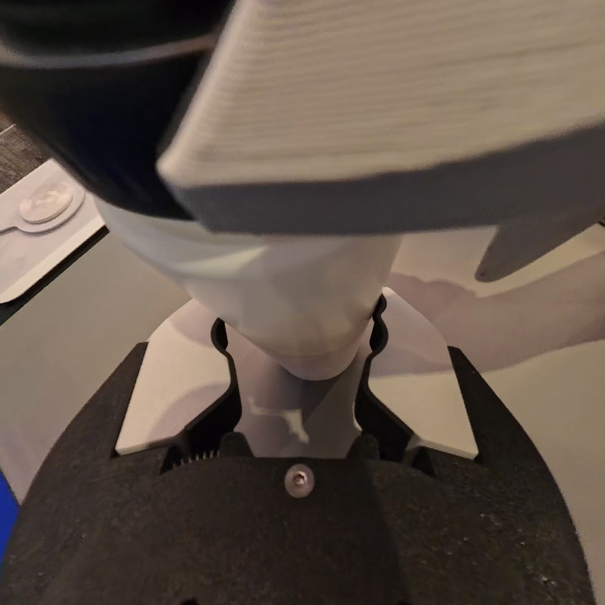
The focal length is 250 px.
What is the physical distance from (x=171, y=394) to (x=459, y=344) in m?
0.215

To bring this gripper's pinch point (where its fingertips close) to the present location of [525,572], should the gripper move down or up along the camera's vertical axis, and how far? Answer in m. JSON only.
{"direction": "down", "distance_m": 0.052}

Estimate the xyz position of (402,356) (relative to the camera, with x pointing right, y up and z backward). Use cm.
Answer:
(3.3, -1.8, -8.4)

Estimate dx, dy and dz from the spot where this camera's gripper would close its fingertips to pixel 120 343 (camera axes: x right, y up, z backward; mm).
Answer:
(-168, -46, -92)

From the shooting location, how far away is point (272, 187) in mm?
28

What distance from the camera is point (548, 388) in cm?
18.9

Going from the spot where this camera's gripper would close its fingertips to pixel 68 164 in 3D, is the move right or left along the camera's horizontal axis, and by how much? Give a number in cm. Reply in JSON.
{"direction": "left", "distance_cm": 2.8}

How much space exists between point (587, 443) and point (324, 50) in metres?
0.273

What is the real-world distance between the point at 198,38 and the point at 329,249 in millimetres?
35

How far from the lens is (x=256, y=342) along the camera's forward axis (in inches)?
3.83

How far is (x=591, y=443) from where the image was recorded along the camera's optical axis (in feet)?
0.571

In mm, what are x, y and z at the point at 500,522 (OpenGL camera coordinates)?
(37, -41, -48)

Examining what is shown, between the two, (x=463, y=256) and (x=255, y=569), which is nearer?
(x=255, y=569)

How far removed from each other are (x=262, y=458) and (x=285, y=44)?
62 mm

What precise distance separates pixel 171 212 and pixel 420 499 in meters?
0.067

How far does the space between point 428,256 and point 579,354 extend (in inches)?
5.27

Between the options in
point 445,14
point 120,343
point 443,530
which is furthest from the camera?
point 120,343

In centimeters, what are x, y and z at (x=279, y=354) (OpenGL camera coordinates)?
(-1.0, -2.2, -10.8)

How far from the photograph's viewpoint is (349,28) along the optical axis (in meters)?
0.021

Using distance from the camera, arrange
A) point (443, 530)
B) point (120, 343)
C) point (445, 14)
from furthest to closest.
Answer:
point (120, 343)
point (443, 530)
point (445, 14)

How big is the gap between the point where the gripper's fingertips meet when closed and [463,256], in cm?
18.2

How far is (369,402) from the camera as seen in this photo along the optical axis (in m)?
0.070

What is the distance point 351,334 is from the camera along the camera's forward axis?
108mm

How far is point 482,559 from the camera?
41 millimetres

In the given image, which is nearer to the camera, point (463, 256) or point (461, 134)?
point (461, 134)

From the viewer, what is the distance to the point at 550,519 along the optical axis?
0.158ft
